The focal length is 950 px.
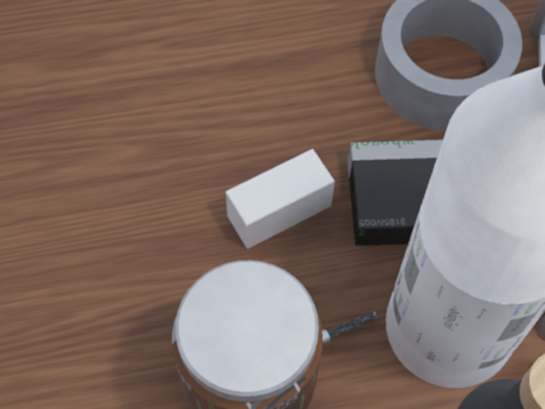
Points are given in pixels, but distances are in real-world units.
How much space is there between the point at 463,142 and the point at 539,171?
0.133 feet

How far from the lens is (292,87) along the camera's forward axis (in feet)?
2.415

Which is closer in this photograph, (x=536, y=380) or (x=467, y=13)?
(x=536, y=380)

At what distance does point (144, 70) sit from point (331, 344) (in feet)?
0.867

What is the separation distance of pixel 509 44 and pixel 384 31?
0.092 metres

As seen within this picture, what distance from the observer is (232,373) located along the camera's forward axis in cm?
52.8

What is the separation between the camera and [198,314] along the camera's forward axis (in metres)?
0.543

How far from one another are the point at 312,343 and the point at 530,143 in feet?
0.633

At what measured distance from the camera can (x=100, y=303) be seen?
2.143 feet

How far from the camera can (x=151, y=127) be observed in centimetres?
71.8

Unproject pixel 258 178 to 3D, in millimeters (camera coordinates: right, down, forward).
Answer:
(-10, -18, 654)

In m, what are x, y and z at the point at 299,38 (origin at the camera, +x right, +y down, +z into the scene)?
(0.021, -0.133, 0.757)

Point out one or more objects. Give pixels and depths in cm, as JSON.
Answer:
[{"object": "bolt", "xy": [347, 326], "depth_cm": 64.0}, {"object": "jar", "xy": [247, 339], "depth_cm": 53.7}]

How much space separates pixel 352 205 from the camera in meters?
0.684

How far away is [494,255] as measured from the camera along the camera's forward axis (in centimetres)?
44.6

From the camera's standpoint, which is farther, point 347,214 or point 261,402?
point 347,214

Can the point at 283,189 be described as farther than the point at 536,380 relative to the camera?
Yes

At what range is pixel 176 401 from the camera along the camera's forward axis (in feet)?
2.043
